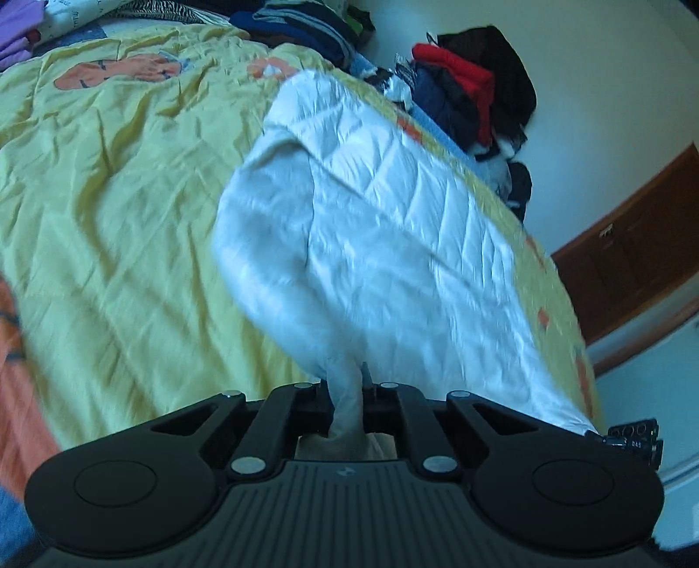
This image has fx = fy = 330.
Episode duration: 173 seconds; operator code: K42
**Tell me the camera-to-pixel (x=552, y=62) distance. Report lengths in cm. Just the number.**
152.6

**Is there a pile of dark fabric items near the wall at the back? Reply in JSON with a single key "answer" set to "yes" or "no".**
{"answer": "yes"}

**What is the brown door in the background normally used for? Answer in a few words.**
Closing off a doorway

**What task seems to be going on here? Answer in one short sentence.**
A gripper seems to be folding or arranging a pale garment on a bed.

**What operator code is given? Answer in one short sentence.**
The operator code is K42.

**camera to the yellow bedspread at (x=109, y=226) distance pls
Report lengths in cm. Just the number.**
17.3

